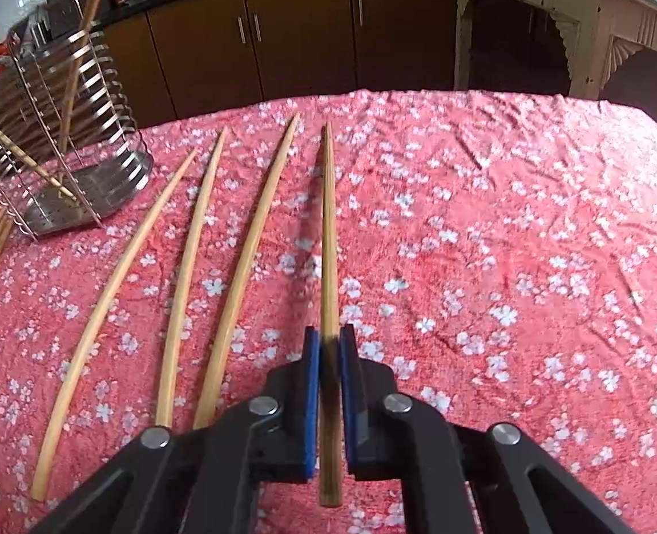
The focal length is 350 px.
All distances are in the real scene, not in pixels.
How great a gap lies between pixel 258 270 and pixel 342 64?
1.25 meters

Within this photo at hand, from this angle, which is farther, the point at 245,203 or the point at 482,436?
the point at 245,203

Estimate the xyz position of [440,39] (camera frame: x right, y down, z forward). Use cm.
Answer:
(43.1, -86.5, 108.9)

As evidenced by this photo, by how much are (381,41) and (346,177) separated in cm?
118.6

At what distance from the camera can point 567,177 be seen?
20.8 cm

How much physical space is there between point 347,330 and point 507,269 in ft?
0.32

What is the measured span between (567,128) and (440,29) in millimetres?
1124

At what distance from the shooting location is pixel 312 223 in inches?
7.66

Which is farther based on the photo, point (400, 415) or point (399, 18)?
point (399, 18)

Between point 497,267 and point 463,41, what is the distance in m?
1.26

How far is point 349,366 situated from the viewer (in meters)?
0.10

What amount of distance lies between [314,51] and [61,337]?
50.10 inches

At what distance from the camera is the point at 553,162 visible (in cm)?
22.1

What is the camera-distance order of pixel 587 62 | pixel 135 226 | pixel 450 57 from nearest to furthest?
pixel 135 226, pixel 587 62, pixel 450 57

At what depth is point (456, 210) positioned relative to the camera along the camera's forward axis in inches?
7.61

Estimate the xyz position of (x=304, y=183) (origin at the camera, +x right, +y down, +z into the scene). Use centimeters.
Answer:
(-1.5, -5.3, 21.9)

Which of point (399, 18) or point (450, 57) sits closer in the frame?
point (399, 18)

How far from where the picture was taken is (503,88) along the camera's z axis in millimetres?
839

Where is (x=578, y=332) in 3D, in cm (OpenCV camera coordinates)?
(11.8, 3.2, 13.3)

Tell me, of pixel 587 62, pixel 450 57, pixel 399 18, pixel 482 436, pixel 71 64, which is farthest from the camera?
pixel 450 57

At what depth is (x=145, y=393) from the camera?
0.13 m

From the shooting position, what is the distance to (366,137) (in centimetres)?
25.2

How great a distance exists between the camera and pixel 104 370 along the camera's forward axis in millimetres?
141
